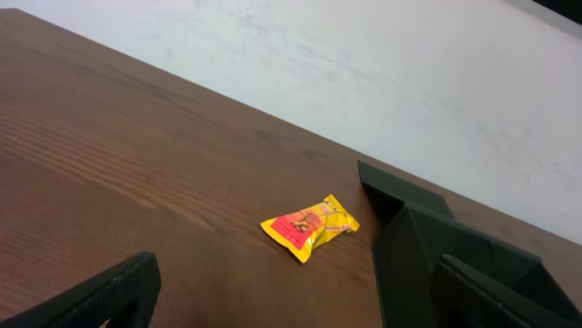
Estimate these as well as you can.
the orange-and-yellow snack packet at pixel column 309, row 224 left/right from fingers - 1.8 cm to the right.
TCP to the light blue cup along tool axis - Light blue cup not visible.
